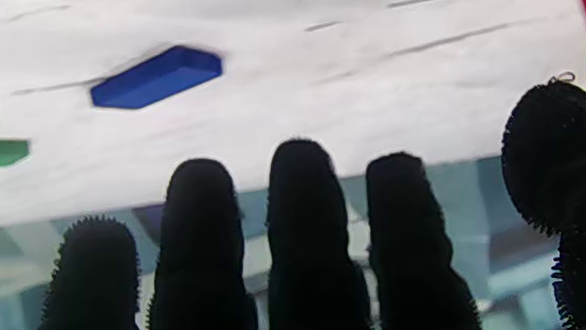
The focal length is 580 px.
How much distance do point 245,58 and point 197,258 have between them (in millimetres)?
92

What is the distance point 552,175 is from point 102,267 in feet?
0.31

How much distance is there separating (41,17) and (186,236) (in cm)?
6.5

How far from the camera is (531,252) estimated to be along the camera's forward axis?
94.7 cm

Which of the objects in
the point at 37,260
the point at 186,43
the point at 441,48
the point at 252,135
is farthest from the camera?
the point at 37,260

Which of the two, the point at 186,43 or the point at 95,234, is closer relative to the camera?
the point at 95,234

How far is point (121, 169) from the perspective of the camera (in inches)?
13.26

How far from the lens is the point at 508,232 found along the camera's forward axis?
37.40 inches

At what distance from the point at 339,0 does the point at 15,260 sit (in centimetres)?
59.0

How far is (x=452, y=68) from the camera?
25.8cm

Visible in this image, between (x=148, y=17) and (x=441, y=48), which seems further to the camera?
(x=441, y=48)

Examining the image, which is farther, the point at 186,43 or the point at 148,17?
the point at 186,43

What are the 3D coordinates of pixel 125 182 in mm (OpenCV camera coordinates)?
(-101, 11, 376)

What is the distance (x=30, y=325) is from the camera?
24.87 inches

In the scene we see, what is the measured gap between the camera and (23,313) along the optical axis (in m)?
0.63

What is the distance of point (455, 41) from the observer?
220mm

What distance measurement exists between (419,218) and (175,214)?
0.05m

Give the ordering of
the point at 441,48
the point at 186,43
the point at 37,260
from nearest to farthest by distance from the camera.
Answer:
the point at 186,43 < the point at 441,48 < the point at 37,260

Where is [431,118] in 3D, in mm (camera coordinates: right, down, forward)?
(92, -30, 374)

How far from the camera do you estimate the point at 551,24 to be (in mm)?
221

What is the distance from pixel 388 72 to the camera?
248mm

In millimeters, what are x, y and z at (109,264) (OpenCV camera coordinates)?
(-38, 21, 130)

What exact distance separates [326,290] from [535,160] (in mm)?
57
